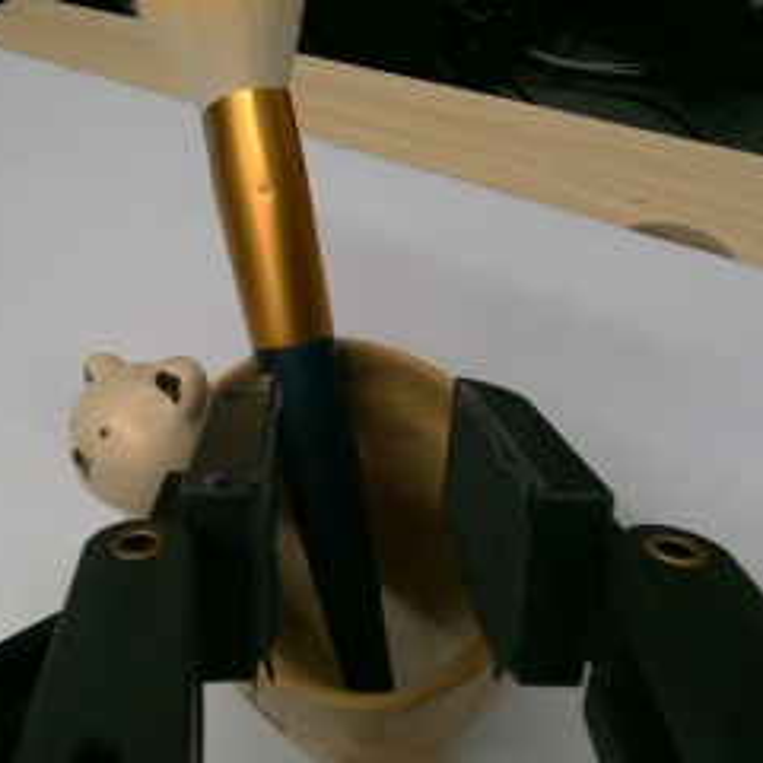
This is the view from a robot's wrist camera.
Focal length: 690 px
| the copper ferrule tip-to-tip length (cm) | 3.8 |
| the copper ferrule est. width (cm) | 1.4 |
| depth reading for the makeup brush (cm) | 9.9 |
